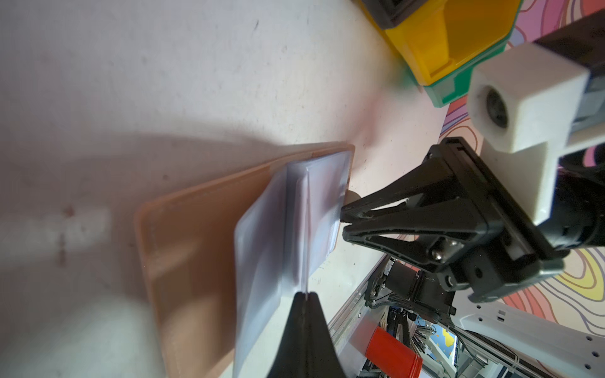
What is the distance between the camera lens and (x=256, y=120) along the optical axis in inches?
3.74

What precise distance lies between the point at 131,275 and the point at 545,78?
0.166m

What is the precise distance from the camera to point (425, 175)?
0.150 metres

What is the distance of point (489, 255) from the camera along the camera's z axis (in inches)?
5.12

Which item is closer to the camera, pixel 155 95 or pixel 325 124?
pixel 155 95

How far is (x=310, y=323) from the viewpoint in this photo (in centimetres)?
7.4

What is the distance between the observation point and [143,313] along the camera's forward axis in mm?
87

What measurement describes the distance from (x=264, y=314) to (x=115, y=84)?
5.30 inches

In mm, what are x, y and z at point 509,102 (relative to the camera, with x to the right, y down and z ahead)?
(81, -31, 83)

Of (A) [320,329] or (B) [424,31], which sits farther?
(B) [424,31]

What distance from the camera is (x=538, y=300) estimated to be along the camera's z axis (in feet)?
1.907

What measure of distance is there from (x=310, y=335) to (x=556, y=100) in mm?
116

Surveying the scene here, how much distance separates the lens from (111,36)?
0.054 m

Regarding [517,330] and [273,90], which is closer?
[273,90]

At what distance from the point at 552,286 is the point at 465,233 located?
0.739 m

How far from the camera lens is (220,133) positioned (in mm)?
84

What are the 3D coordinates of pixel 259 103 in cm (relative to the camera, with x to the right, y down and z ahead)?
(-2.0, -3.4, 9.4)
